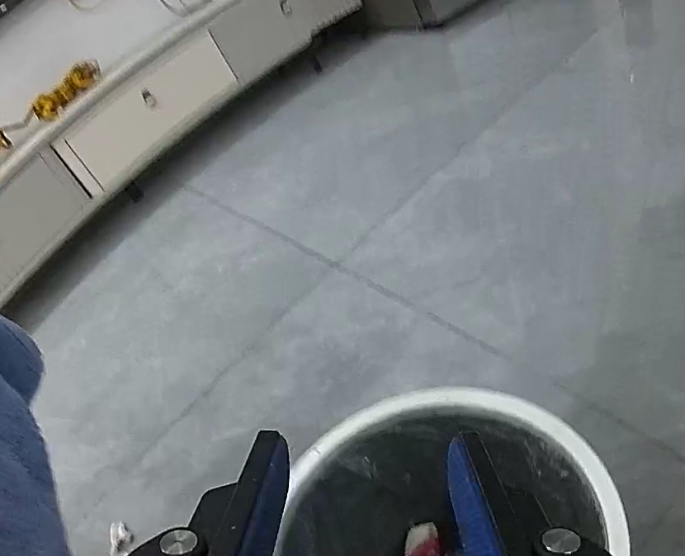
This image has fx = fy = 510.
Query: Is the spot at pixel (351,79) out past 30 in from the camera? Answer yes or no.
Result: yes
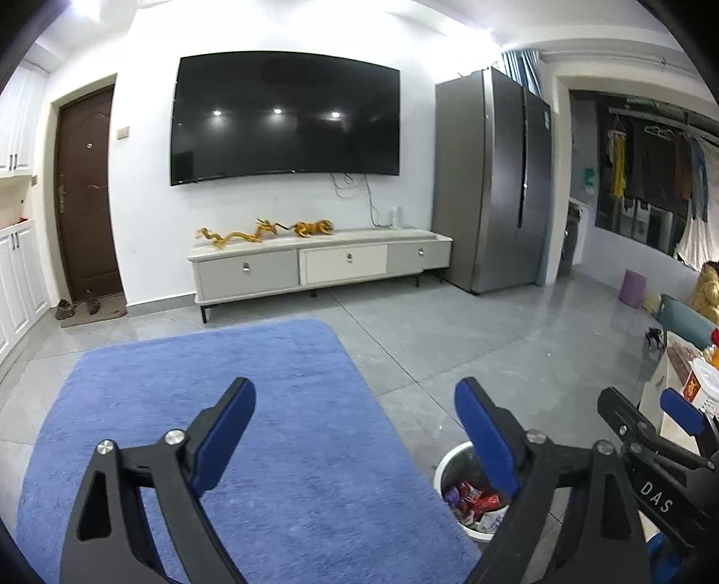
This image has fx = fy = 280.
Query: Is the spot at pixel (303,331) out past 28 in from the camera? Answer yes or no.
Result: no
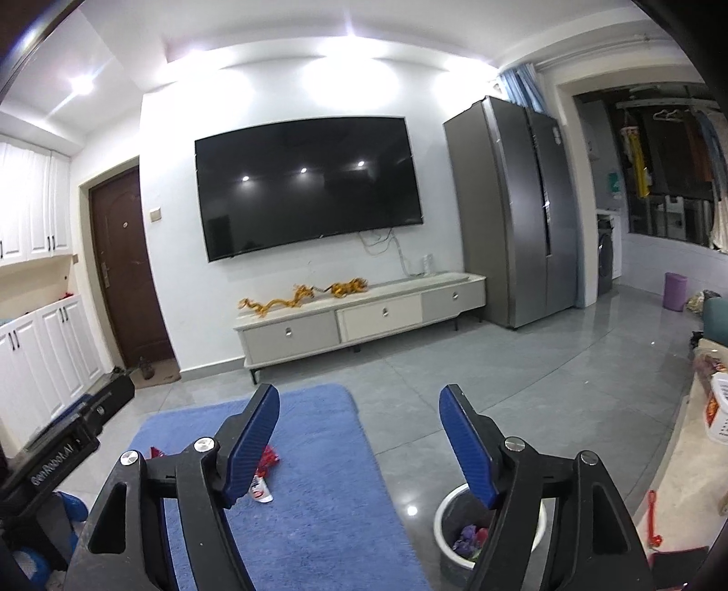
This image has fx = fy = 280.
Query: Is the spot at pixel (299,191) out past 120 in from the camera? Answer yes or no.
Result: no
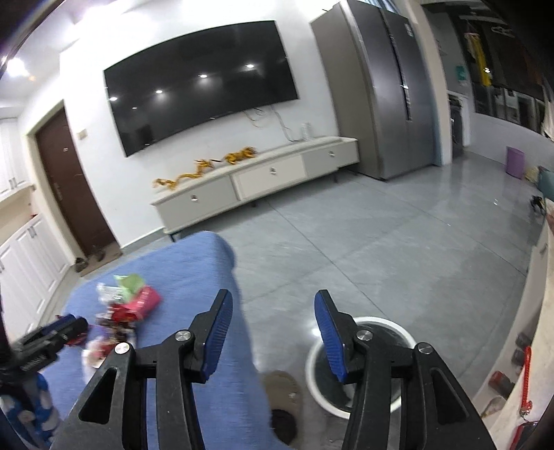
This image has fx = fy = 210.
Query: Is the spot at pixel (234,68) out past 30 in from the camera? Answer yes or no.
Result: yes
